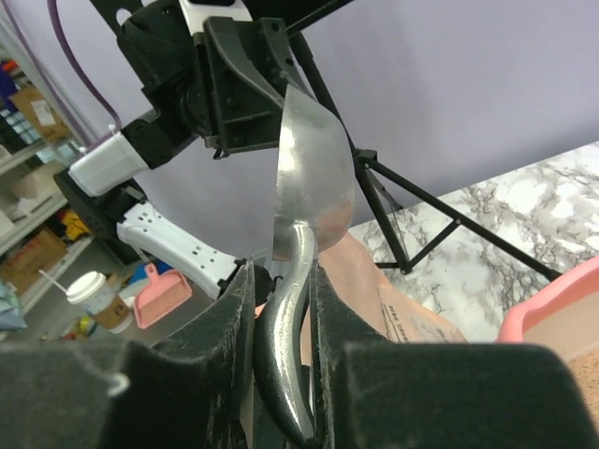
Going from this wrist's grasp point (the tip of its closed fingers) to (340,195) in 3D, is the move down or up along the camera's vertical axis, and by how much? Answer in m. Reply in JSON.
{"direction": "up", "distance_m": 0.035}

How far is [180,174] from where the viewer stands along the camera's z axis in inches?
32.46

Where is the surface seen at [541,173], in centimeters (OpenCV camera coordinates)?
(45.5, -10.1, 69.2)

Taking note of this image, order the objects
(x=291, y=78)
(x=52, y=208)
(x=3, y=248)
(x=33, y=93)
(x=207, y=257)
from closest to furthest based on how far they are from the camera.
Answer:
(x=291, y=78) → (x=207, y=257) → (x=3, y=248) → (x=33, y=93) → (x=52, y=208)

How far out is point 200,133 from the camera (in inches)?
14.66

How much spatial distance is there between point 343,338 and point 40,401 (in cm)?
5.7

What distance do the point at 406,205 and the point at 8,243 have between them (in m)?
2.064

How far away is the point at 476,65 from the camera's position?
0.655m

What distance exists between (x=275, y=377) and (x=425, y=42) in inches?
26.96

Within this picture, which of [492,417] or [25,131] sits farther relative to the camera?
[25,131]

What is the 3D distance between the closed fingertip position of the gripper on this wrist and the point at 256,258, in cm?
76.6

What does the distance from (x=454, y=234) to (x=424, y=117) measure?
9.22 inches

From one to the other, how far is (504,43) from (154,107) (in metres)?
0.598

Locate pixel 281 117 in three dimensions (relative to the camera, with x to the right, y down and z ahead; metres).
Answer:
(-0.014, -0.074, 0.250)

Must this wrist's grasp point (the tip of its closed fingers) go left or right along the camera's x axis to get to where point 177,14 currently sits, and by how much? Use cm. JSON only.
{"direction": "left", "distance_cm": 10.5}

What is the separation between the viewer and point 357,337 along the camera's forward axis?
0.079 metres

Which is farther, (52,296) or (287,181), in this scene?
(52,296)

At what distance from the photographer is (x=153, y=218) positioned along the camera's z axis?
1.948 ft

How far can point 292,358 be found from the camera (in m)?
0.109

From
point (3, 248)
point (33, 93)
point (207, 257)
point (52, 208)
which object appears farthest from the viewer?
point (52, 208)

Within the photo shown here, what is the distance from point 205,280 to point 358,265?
12.56 inches

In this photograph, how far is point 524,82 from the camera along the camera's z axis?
2.185ft

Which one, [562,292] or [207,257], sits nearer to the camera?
[562,292]

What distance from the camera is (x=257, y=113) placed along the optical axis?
0.878ft

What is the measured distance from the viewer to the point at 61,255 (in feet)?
7.259

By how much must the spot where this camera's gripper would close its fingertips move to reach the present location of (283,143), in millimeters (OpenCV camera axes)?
(-3, -58, 23)

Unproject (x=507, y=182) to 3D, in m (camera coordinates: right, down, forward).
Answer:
(0.402, -0.085, 0.711)
